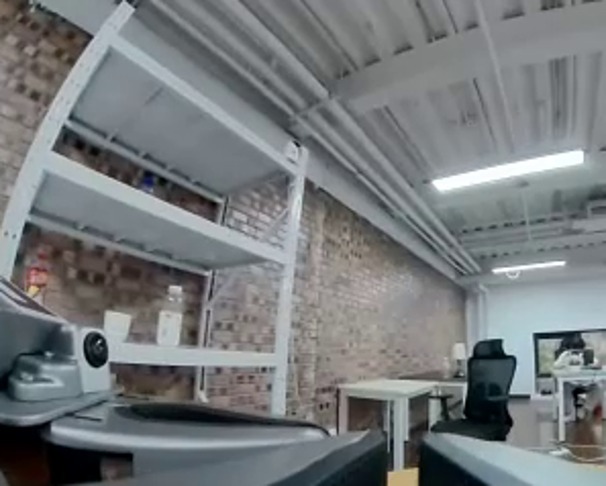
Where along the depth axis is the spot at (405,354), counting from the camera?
3.01 m.
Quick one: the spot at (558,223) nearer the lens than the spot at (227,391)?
No.
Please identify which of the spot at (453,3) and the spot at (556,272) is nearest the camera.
The spot at (453,3).
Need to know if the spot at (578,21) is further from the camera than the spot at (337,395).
No.
